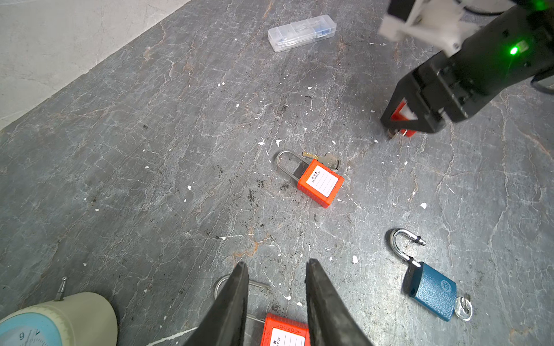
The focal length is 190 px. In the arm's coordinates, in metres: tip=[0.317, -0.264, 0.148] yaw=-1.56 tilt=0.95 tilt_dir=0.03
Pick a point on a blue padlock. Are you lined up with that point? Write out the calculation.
Blue padlock: at (433, 295)
Where the gripper would land if it went straight down: (278, 273)
Gap right in the picture ≈ 0.155 m
Gap up in the picture ≈ -0.020 m
Picture right, in the arm's axes = (cos(yaw), sin(yaw)) = (cos(-1.56), sin(-1.56)) = (0.011, -1.000)
Picture up, in the arm's axes = (-sin(yaw), cos(yaw)) = (1.000, 0.011)
Move = gap right · picture right + gap up · picture up = 0.155 · (0.011, -1.000) + (-0.020) · (1.000, 0.011) = (-0.018, -0.155) m
Target = tip + move = (0.317, -0.264) + (-0.018, -0.155) = (0.299, -0.419) m
Length of the move = √((-0.018)² + (-0.155)²) = 0.156 m
Lined up (within 0.02 m)? 0.156 ≥ 0.02, so no
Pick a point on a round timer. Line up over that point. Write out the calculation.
Round timer: at (44, 323)
Where the gripper would land if it went straight down: (278, 273)
Gap right in the picture ≈ -0.183 m
Gap up in the picture ≈ -0.030 m
Picture right, in the arm's axes = (cos(yaw), sin(yaw)) = (cos(-1.56), sin(-1.56)) = (0.011, -1.000)
Picture up, in the arm's axes = (-sin(yaw), cos(yaw)) = (1.000, 0.011)
Move = gap right · picture right + gap up · picture up = -0.183 · (0.011, -1.000) + (-0.030) · (1.000, 0.011) = (-0.032, 0.183) m
Target = tip + move = (0.317, -0.264) + (-0.032, 0.183) = (0.285, -0.081) m
Length of the move = √((-0.032)² + 0.183²) = 0.186 m
Lined up before moving (within 0.02 m)? 0.186 ≥ 0.02, so no
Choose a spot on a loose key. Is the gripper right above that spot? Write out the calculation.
Loose key: at (327, 159)
Where the gripper would land if it went straight down: (278, 273)
Gap right in the picture ≈ 0.069 m
Gap up in the picture ≈ 0.131 m
Picture right, in the arm's axes = (cos(yaw), sin(yaw)) = (cos(-1.56), sin(-1.56)) = (0.011, -1.000)
Picture up, in the arm's axes = (-sin(yaw), cos(yaw)) = (1.000, 0.011)
Move = gap right · picture right + gap up · picture up = 0.069 · (0.011, -1.000) + 0.131 · (1.000, 0.011) = (0.132, -0.068) m
Target = tip + move = (0.317, -0.264) + (0.132, -0.068) = (0.449, -0.332) m
Length of the move = √(0.132² + (-0.068)²) = 0.148 m
Lined up (within 0.02 m)? 0.148 ≥ 0.02, so no
